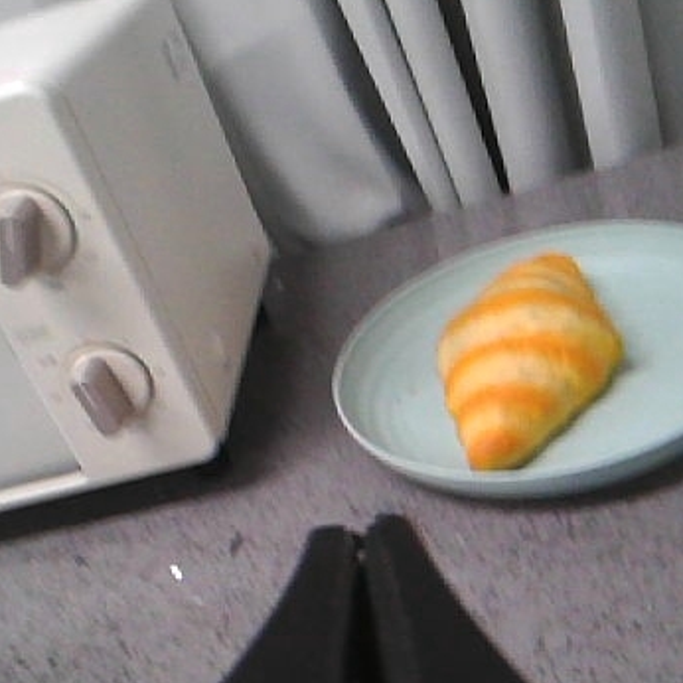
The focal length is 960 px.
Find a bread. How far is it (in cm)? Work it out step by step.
Pixel: (531, 350)
Edge pixels: (469, 305), (573, 416)
Apparent span = sqrt((573 - 469)**2 + (416 - 305)**2) = 152 px
Physical span ~ 6.9 cm
Distance from the camera = focal length * physical span / apparent span = 960 * 6.9 / 152 = 43.6 cm
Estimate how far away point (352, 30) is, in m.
0.621
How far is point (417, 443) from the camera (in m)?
0.428
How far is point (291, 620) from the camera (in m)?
0.089
